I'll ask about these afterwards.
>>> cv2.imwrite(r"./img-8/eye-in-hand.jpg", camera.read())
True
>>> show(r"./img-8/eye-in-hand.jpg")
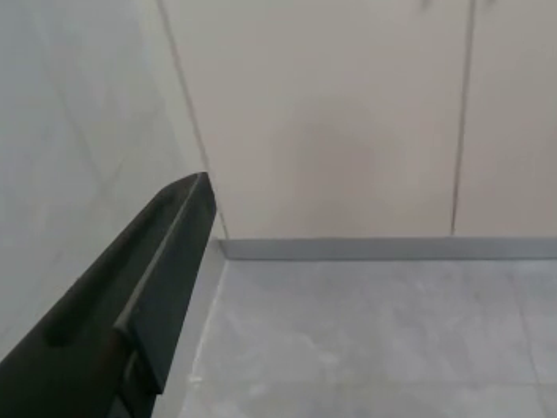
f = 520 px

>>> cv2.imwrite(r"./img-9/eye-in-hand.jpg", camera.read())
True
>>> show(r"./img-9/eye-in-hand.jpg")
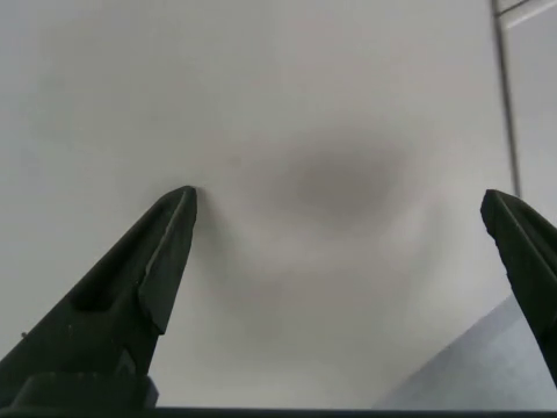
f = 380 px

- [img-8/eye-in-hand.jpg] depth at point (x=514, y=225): 848 millimeters
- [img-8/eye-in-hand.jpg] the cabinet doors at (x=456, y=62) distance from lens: 684 millimeters
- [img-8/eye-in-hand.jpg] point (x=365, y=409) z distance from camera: 774 millimeters
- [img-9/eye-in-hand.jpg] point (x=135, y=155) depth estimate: 166 millimeters
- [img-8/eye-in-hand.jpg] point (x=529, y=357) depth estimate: 783 millimeters
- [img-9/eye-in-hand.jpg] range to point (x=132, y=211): 185 millimeters
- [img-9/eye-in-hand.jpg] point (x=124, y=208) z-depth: 183 millimeters
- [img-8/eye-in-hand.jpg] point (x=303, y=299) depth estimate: 969 millimeters
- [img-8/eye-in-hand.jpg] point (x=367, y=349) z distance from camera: 859 millimeters
